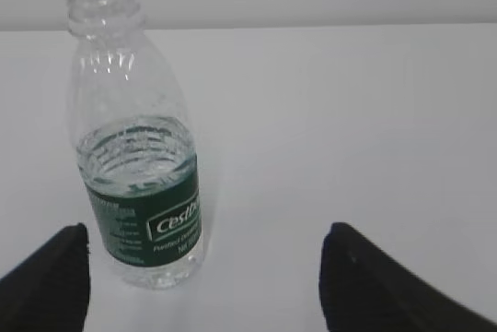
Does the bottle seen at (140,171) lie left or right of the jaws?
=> Left.
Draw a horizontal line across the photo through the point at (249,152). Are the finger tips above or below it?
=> Below.
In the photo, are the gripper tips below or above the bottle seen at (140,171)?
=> Below.
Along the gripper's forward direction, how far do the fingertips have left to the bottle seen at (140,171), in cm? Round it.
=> About 9 cm.
